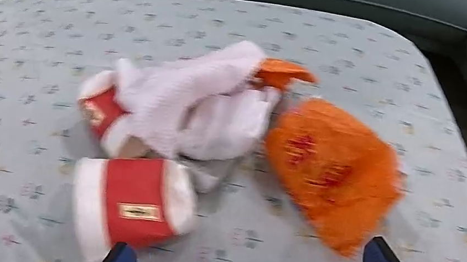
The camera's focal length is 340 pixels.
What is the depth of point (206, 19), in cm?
43.9
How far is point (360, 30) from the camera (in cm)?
47.0
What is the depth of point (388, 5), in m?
0.813
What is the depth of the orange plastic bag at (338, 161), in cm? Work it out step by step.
Actual span ~ 8.3 cm
Edge pixels: (299, 206), (369, 128)
Span in pixels = sqrt((369 - 299)**2 + (206 - 128)**2) = 105 px
Distance = focal length * actual span / span in pixels = 340 * 8.3 / 105 = 26.9 cm
